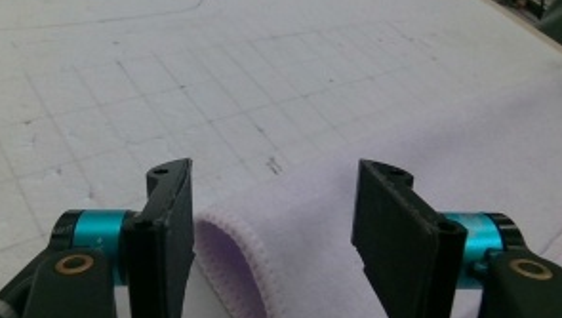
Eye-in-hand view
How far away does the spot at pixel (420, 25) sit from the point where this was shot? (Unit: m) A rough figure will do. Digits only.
0.35
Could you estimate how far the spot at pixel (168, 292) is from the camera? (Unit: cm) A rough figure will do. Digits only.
7
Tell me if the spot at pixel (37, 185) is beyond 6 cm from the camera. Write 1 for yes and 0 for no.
1
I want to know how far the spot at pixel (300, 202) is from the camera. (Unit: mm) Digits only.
136
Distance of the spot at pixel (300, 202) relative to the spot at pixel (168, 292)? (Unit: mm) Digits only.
70
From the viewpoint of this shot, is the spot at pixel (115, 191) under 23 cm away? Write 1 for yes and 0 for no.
1
